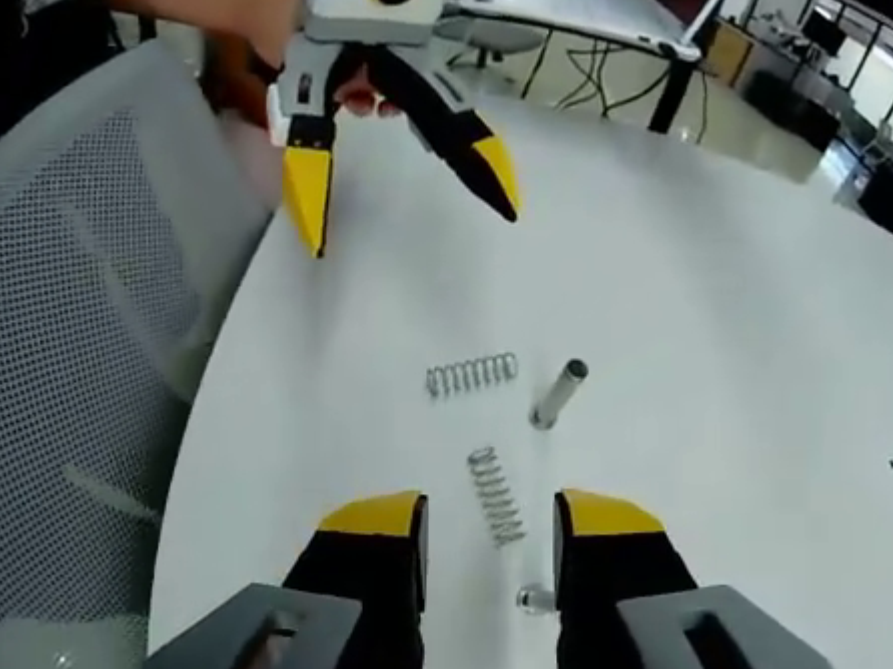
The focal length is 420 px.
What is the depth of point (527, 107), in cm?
49.7
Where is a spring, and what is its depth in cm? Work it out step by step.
Position in the image: (491, 369)
Edge pixels: (427, 385), (517, 365)
Size in the image = sqrt((517 - 427)^2 + (385 - 365)^2) = 92 px
Actual size: about 5.5 cm
Distance = focal length * actual size / size in the image = 420 * 5.5 / 92 = 25.1 cm
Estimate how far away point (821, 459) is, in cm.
24.5
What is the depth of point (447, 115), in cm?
21.5
